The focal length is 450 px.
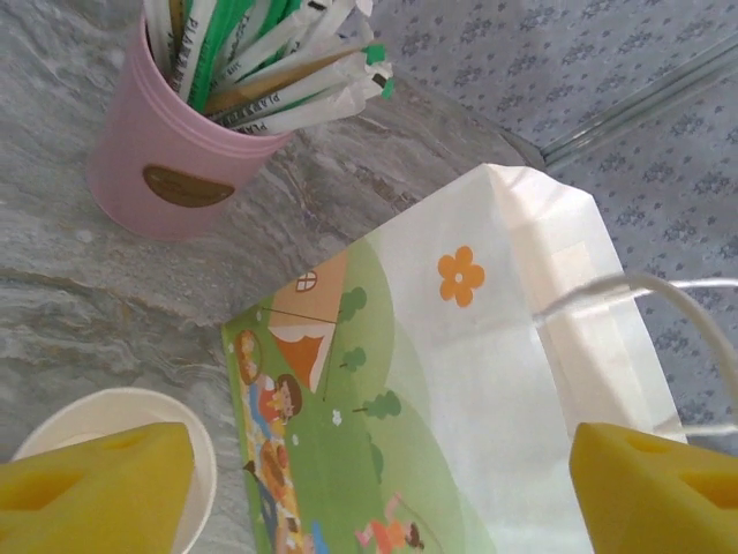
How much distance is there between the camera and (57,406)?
285 mm

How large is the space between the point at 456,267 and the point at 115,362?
0.255 m

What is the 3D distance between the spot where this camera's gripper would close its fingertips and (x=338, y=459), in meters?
0.175

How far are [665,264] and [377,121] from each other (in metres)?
0.556

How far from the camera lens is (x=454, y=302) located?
0.195 metres

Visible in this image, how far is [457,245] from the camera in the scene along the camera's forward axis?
196 mm

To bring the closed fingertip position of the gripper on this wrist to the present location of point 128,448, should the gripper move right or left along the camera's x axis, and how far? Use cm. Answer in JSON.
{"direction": "left", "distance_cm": 4.4}

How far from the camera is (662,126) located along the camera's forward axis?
0.802m

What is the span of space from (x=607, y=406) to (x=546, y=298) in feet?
0.245

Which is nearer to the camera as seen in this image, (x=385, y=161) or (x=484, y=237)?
(x=484, y=237)

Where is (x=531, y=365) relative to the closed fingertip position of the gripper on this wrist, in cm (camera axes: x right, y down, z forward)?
(5.6, -0.3, 7.4)

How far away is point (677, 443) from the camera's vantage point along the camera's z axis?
78 millimetres

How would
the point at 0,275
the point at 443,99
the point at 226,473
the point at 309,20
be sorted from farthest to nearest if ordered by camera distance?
the point at 443,99
the point at 226,473
the point at 0,275
the point at 309,20

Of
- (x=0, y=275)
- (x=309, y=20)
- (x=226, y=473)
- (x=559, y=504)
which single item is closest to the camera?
(x=559, y=504)

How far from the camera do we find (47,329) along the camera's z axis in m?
0.296

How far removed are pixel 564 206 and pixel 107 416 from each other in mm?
255

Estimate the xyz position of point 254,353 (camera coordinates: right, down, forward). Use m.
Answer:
(-0.087, 0.055, 0.327)

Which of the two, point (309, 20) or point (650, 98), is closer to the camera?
point (309, 20)

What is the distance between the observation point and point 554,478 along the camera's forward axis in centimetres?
16.2

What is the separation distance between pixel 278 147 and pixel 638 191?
765 mm

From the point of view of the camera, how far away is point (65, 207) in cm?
32.6

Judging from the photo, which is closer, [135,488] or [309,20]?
[135,488]

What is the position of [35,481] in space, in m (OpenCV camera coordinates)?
(-0.053, 0.032, 0.070)

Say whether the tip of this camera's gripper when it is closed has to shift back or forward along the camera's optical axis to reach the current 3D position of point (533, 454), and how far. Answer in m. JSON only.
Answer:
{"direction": "forward", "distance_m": 0.072}

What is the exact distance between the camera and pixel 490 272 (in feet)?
0.599

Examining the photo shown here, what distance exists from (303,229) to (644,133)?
710mm

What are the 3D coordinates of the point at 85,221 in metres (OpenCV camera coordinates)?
(-0.214, -0.042, 0.332)
